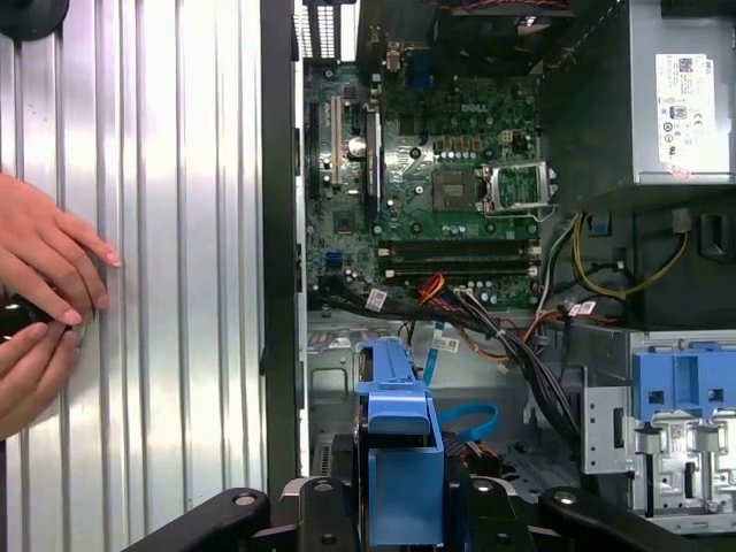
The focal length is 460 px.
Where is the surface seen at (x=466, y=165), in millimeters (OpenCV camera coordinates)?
(101, -116, 456)

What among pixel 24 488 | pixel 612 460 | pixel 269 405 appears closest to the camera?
pixel 269 405

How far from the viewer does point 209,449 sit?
460 millimetres

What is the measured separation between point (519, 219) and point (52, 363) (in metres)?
0.465

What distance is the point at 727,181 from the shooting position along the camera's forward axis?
324 millimetres

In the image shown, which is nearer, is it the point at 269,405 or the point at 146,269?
the point at 269,405

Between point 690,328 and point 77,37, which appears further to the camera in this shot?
point 77,37

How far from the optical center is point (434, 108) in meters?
0.455

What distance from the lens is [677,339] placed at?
314 mm

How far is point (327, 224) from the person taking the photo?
449 mm

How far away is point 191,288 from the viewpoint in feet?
1.510

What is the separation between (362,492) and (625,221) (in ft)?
1.497

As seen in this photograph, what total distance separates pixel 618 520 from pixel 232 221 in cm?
42.4

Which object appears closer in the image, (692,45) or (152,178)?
(692,45)

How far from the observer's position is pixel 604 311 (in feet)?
1.450

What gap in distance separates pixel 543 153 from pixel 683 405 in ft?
0.871

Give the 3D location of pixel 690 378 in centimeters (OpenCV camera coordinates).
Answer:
(22.5, 6.8, 31.2)

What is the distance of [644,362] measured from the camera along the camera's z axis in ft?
1.009

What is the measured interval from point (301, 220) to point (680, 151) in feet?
0.896

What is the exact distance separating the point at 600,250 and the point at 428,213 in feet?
0.614

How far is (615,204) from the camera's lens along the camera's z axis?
41.0 cm

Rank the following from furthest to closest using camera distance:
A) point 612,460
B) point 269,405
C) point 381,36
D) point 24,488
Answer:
point 24,488 > point 381,36 > point 612,460 > point 269,405

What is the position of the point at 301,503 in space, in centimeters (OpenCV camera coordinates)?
(-1.4, 5.1, 10.3)
